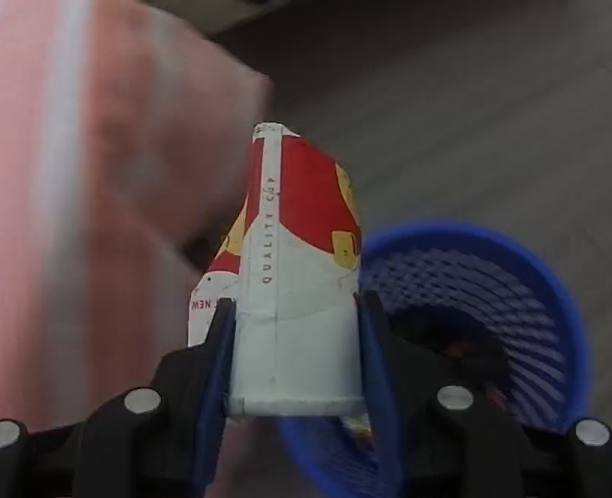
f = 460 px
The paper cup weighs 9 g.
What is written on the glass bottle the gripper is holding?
It's a paper cup, not a glass bottle; it reads "QUALITY CUP".
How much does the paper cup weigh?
9 g
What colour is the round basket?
The basket is blue.
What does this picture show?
A gripper holds a crushed paper cup near a basket, with striped fabric to the left and a floor below.
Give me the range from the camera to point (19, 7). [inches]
12.8
